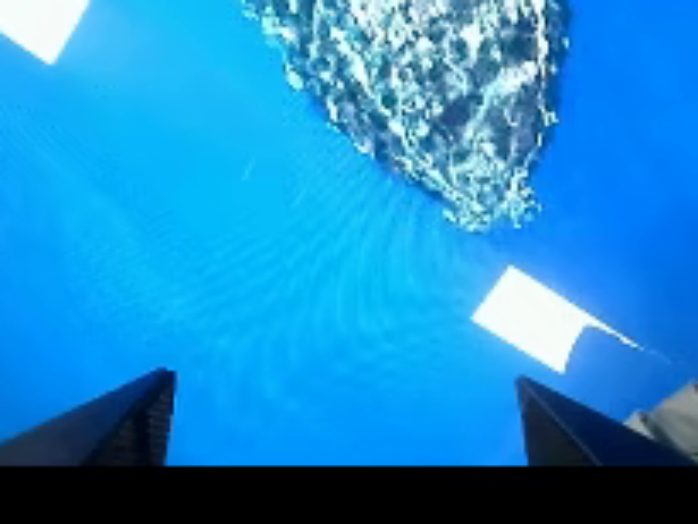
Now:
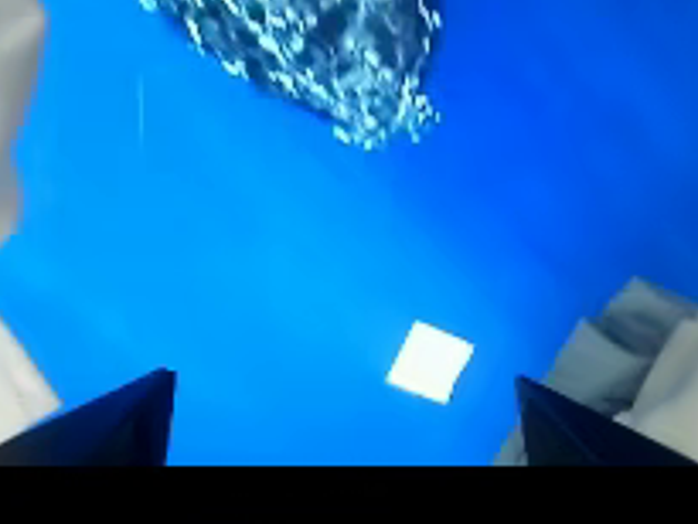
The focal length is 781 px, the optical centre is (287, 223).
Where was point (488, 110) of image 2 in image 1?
[590, 205]
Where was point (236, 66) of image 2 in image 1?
[365, 146]
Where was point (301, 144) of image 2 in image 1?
[410, 214]
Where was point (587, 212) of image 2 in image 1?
[668, 305]
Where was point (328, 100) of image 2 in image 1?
[442, 183]
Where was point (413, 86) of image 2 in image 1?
[521, 178]
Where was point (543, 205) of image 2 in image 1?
[626, 294]
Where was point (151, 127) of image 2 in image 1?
[280, 184]
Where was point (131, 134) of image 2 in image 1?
[262, 188]
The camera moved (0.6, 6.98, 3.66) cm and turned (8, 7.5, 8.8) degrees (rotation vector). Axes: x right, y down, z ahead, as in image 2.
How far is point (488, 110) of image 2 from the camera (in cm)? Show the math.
In image 1: (590, 205)
Lens distortion: small
With the camera's turn undone = (590, 205) rotated by (-8, -7.5, -8.8) degrees = (481, 276)
Shift in y = 276 - 110 = 166 px
Pixels from centre = 276 - 223 = 53 px
Depth = (focal length * move down - pixels from centre * move ahead) / shift = (781 * 6.98 - 53 * 3.66) / 166 = (5451.38 - 193.98) / 166 = 5257.4 / 166 = 31.7 cm
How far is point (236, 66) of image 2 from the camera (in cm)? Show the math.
In image 1: (365, 146)
Lens distortion: small
With the camera's turn undone = (365, 146) rotated by (-8, -7.5, -8.8) degrees = (258, 252)
Shift in y = 252 - 66 = 186 px
Pixels from centre = 252 - 223 = 29 px
Depth = (focal length * move down - pixels from centre * move ahead) / shift = (781 * 6.98 - 29 * 3.66) / 186 = (5451.38 - 106.14) / 186 = 5345.24 / 186 = 28.7 cm
